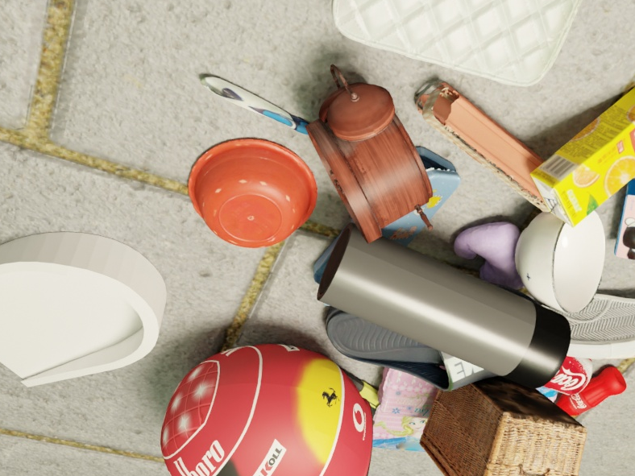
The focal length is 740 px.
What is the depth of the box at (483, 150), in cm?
72.0
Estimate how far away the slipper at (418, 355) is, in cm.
82.8
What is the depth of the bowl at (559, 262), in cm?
77.9
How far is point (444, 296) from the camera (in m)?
0.693
